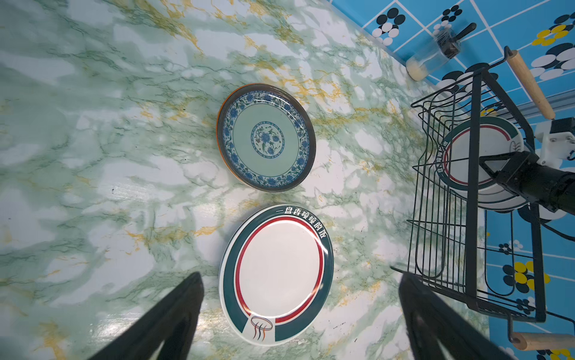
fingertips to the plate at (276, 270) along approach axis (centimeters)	15
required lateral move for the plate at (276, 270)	left
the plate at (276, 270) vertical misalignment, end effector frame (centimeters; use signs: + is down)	19
